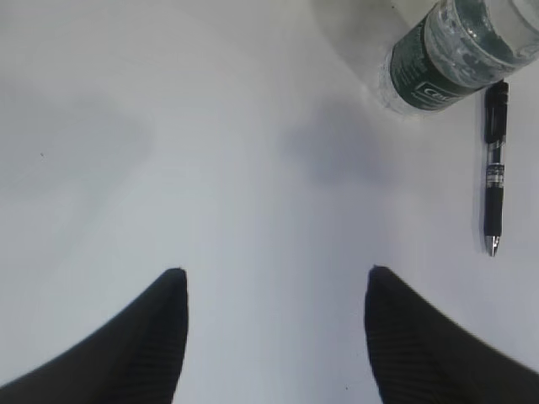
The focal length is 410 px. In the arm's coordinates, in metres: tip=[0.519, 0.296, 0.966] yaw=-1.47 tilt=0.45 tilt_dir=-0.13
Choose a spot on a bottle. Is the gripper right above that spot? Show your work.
Bottle: pixel (468, 44)
Where the gripper would land: (244, 249)
Gap right in the picture ≈ 0.112 m
Gap up in the picture ≈ 0.118 m
Picture right, in the arm's axes = (cos(yaw), sin(yaw)) = (cos(-1.47), sin(-1.47)) = (0.101, -0.995)
Picture up, in the arm's axes = (-sin(yaw), cos(yaw)) = (0.995, 0.101)
Move = gap right * picture right + gap up * picture up = 0.112 * (0.101, -0.995) + 0.118 * (0.995, 0.101) = (0.129, -0.100) m
New position = tip + move = (0.519, 0.296) + (0.129, -0.100) = (0.648, 0.196) m
Length of the move = sqrt(0.129^2 + (-0.100)^2) = 0.163 m
Lined up (within 0.02 m)? 0.163 >= 0.02, so no
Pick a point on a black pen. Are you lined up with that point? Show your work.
Black pen: pixel (497, 96)
Where the gripper would land: (244, 249)
Gap right in the picture ≈ 0.198 m
Gap up in the picture ≈ 0.123 m
Picture right, in the arm's axes = (cos(yaw), sin(yaw)) = (cos(-1.47), sin(-1.47)) = (0.101, -0.995)
Picture up, in the arm's axes = (-sin(yaw), cos(yaw)) = (0.995, 0.101)
Move = gap right * picture right + gap up * picture up = 0.198 * (0.101, -0.995) + 0.123 * (0.995, 0.101) = (0.142, -0.185) m
New position = tip + move = (0.519, 0.296) + (0.142, -0.185) = (0.661, 0.111) m
Length of the move = sqrt(0.142^2 + (-0.185)^2) = 0.233 m
Lined up (within 0.02 m)? 0.233 >= 0.02, so no
